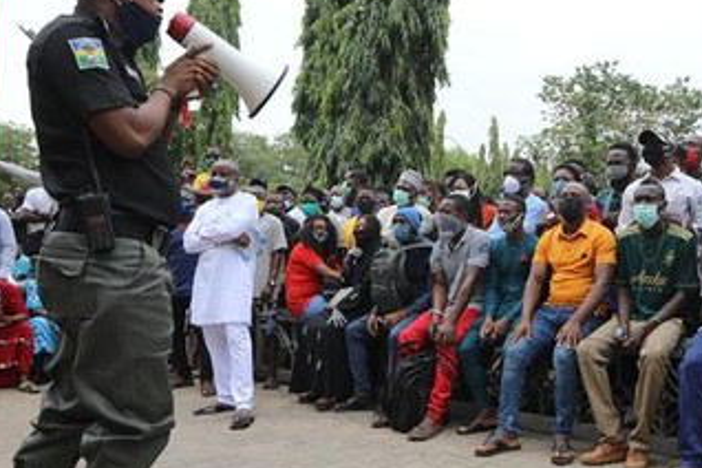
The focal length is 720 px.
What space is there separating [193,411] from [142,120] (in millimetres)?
4431

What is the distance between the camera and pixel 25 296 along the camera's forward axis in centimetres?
863

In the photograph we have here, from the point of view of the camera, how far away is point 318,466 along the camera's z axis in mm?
4662

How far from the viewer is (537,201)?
7.15 meters

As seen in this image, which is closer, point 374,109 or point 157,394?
point 157,394

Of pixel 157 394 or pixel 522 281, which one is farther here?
pixel 522 281

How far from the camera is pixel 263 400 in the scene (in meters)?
7.14

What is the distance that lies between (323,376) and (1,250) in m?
4.22

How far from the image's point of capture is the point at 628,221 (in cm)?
508

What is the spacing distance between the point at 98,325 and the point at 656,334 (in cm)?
330

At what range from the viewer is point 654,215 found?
4.60 metres

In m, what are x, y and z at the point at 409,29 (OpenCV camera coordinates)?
(1.22, -4.04, 14.36)

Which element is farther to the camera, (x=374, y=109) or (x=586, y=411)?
(x=374, y=109)

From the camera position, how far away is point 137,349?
2.65 metres

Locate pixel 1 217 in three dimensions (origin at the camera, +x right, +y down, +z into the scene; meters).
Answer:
(-3.70, -0.17, 8.75)

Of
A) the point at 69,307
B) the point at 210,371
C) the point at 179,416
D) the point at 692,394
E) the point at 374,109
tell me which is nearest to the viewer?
the point at 69,307

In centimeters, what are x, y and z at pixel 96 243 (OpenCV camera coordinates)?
(-82, 4, 262)

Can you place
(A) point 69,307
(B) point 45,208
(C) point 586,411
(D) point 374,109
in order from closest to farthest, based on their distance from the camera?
(A) point 69,307, (C) point 586,411, (B) point 45,208, (D) point 374,109

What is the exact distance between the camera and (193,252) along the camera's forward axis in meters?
6.88

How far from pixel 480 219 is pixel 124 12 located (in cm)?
440

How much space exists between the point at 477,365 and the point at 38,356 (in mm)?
5095

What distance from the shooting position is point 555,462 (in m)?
4.43

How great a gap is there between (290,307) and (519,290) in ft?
9.10
